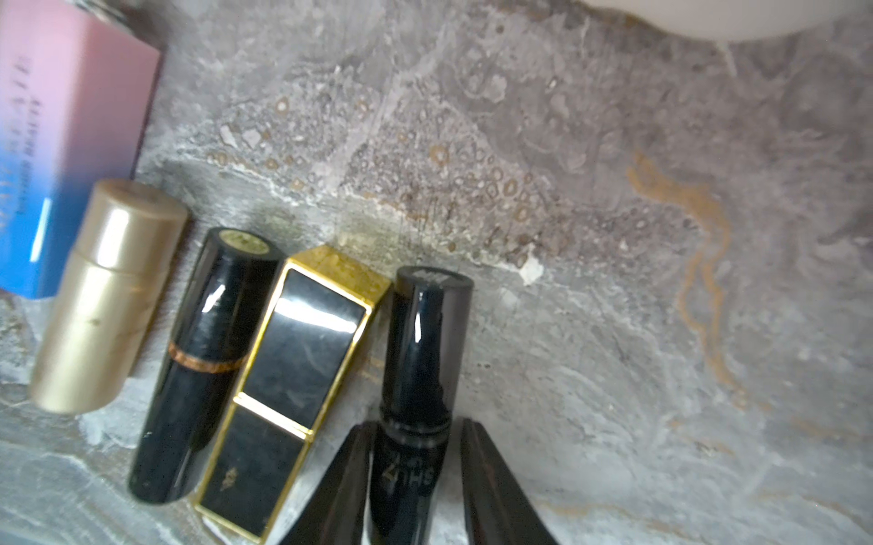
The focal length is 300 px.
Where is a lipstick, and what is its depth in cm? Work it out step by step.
Pixel: (423, 309)
Opposite edges: (381, 403), (451, 413)
Size in pixels = √((451 − 381)² + (413 − 403)²) = 71 px
True size ≈ 1.8 cm
Depth = focal length × true size / size in pixels = 300 × 1.8 / 71 = 7.6 cm
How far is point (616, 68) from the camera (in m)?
0.076
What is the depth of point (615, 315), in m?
0.087
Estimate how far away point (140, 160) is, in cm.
9.1
